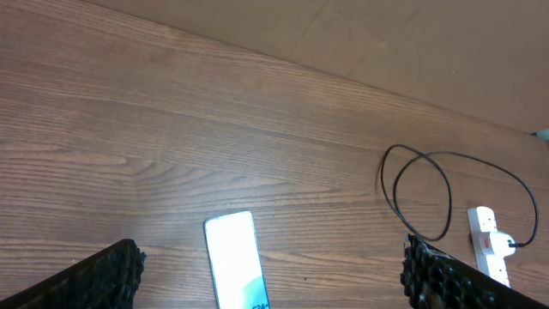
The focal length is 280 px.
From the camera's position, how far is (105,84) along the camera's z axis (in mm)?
433

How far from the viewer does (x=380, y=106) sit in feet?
2.100

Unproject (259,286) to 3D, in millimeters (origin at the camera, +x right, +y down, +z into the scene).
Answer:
(-24, 200, 424)

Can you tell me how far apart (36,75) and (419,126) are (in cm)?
74.8

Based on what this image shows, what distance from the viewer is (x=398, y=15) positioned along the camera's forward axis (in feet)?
1.523

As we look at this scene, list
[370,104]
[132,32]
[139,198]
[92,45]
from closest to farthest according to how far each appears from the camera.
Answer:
[139,198] < [92,45] < [132,32] < [370,104]

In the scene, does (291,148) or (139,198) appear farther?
(291,148)

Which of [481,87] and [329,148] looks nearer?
[329,148]

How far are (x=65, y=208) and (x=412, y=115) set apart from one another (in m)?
0.703

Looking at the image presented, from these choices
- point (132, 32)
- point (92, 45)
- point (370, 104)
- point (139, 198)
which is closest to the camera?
point (139, 198)

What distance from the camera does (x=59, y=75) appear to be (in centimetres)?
41.2

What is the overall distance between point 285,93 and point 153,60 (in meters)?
0.245

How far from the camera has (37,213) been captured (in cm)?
35.8

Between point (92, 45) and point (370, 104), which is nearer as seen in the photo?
point (92, 45)

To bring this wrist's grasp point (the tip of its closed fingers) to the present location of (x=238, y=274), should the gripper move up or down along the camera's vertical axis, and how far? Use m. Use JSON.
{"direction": "down", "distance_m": 0.146}

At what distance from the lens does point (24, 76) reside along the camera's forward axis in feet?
1.297

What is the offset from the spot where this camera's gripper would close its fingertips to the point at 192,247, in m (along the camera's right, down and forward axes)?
(-0.122, 0.104, 0.318)

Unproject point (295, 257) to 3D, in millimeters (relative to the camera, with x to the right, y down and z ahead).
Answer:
(34, 171, 468)

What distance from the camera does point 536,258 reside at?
69.2 centimetres

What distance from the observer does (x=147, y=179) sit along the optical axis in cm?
41.7

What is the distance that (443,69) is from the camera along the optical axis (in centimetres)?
58.3

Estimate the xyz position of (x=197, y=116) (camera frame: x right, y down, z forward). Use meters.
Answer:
(-0.132, -0.066, 0.474)

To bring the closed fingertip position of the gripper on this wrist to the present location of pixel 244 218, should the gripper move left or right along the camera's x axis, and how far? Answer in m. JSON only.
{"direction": "left", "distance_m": 0.048}

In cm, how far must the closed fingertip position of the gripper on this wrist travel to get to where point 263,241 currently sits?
37.6

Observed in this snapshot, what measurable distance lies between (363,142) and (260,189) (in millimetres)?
256

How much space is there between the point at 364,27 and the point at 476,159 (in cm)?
49.1

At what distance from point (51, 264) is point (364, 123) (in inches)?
22.94
